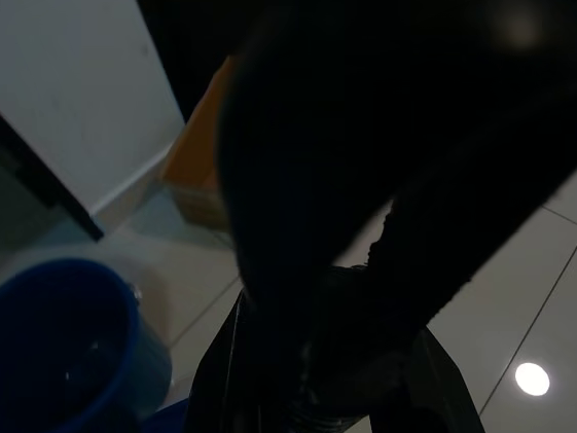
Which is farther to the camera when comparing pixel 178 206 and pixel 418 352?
pixel 178 206

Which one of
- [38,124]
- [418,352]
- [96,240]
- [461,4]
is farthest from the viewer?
[96,240]

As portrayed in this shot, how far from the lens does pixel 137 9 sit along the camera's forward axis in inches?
31.41

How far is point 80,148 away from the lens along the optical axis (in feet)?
2.802

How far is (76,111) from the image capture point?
2.661 feet

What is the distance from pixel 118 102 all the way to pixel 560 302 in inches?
40.05

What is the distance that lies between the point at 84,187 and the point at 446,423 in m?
0.975

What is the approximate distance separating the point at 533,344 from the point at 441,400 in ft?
3.038

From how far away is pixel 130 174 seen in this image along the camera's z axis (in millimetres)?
984

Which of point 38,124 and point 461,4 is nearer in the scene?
point 461,4

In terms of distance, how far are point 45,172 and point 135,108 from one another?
0.748 feet

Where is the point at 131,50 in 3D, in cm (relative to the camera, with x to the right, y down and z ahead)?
(-32.1, -33.7, 83.0)

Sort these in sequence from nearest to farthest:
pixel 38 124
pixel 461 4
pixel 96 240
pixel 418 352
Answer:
pixel 461 4 < pixel 418 352 < pixel 38 124 < pixel 96 240

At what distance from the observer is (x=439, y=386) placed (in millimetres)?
68

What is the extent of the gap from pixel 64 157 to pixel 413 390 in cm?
92.1

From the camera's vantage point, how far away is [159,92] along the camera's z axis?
0.930 metres

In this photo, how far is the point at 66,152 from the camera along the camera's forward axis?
837mm

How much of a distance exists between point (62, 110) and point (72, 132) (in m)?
0.050

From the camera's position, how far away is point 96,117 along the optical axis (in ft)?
2.781

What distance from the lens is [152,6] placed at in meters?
0.824

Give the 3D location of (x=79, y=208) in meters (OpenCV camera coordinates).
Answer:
(-0.473, -0.018, 0.924)

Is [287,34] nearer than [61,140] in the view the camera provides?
Yes

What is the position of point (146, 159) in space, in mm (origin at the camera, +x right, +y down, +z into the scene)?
(-347, -137, 1001)
